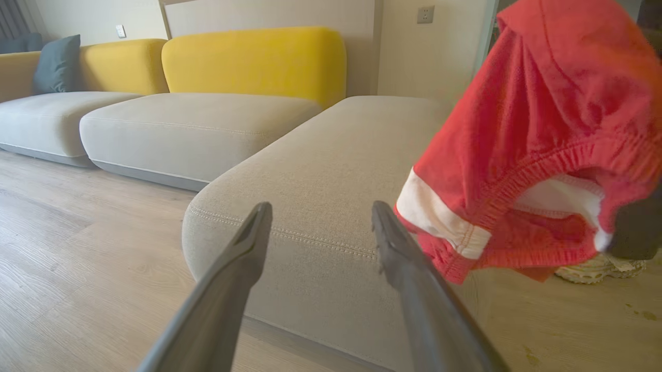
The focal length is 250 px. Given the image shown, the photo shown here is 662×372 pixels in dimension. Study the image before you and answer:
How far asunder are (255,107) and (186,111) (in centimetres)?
28.8

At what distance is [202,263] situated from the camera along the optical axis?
0.48 meters

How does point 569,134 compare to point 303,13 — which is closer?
point 569,134

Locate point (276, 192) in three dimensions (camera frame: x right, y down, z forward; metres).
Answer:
(-0.093, 0.023, 0.456)

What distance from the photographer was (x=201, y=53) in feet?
4.57

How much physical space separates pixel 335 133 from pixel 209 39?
44.43 inches

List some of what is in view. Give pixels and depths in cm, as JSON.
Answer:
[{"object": "shoe", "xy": [600, 269], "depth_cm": 66.1}, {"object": "hanging garment", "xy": [527, 129], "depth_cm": 14.1}]

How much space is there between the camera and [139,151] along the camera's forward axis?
3.554 ft

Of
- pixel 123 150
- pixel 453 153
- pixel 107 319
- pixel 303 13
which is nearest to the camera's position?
pixel 453 153

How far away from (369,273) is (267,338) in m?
0.38

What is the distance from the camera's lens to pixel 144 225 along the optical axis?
950 mm

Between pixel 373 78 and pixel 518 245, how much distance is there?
51.23 inches

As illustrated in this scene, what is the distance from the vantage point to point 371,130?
0.71 meters

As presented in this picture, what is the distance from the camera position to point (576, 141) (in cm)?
12.4

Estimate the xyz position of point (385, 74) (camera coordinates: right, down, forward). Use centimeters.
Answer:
(36.7, -67.7, 161.0)

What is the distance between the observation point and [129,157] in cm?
112.9

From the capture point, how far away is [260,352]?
0.55 m

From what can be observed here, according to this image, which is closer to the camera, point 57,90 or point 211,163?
point 211,163
